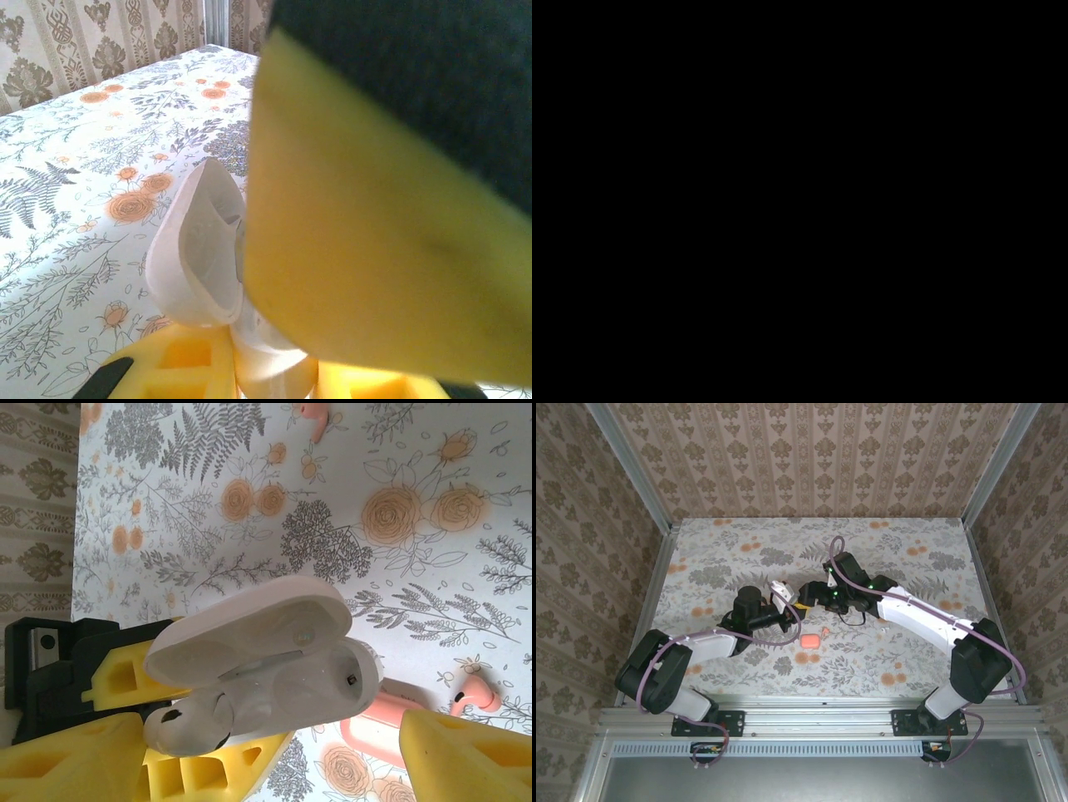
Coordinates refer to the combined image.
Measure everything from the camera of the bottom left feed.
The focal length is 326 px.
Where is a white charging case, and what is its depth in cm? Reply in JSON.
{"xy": [274, 644], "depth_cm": 8.5}
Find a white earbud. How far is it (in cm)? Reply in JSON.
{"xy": [187, 725], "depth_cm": 8.5}
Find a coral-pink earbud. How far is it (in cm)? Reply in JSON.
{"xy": [476, 694], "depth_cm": 18.6}
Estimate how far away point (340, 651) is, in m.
0.088
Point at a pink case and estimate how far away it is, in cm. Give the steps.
Pixel: (378, 722)
Endpoints: (369, 754), (387, 694)
Span in pixels = √((387 - 369)² + (754 - 694)²) = 63 px
Actual span ≈ 4.4 cm
Distance = focal length × actual span / span in pixels = 326 × 4.4 / 63 = 22.8 cm
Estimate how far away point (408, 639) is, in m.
0.220
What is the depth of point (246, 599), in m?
0.079
